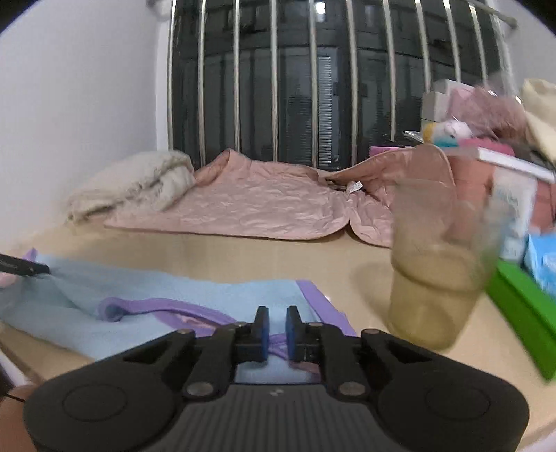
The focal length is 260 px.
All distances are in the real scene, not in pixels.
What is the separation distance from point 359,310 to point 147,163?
0.59 m

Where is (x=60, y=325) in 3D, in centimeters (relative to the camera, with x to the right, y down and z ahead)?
(-18.4, 6.2, 15.5)

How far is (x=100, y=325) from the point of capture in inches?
6.49

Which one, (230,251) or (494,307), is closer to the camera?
(494,307)

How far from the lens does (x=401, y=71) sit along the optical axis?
0.64 m

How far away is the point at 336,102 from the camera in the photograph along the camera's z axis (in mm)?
793

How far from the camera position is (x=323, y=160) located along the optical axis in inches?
34.12

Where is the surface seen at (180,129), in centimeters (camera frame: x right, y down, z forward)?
(-38.0, -47.9, 87.9)

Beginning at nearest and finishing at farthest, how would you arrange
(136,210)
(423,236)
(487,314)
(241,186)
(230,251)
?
(423,236) < (487,314) < (230,251) < (136,210) < (241,186)

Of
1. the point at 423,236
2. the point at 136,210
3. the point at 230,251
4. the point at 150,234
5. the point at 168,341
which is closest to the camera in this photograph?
the point at 168,341

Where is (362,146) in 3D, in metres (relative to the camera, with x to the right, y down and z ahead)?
(0.284, -0.351, 0.777)

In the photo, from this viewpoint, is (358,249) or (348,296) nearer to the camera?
(348,296)

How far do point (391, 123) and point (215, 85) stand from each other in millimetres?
627

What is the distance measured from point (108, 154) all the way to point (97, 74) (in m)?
0.29

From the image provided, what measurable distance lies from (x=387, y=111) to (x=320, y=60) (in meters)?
0.30

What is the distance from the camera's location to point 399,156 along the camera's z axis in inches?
18.66

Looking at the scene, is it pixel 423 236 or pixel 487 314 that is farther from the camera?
pixel 487 314

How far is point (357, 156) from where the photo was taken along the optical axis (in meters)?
0.79

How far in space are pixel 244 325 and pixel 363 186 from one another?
1.908 ft

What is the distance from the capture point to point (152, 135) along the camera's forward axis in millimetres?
898

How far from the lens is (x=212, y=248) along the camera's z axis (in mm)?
328

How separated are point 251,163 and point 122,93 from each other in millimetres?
556

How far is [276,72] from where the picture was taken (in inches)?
27.57
